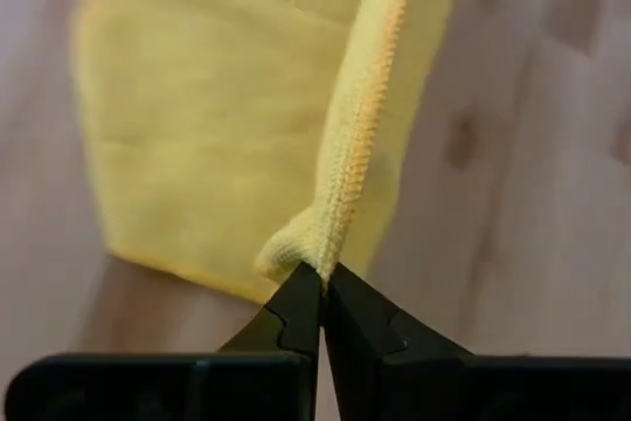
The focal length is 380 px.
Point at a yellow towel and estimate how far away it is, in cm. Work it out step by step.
Pixel: (249, 95)
Edge pixels: (88, 151), (403, 151)
Apparent size = 403 − 88 = 315 px
Actual size ≈ 17.0 cm
Depth = focal length × actual size ÷ apparent size = 380 × 17.0 ÷ 315 = 20.5 cm
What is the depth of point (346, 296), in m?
0.080
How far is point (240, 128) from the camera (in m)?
0.206
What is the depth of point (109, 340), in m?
0.179
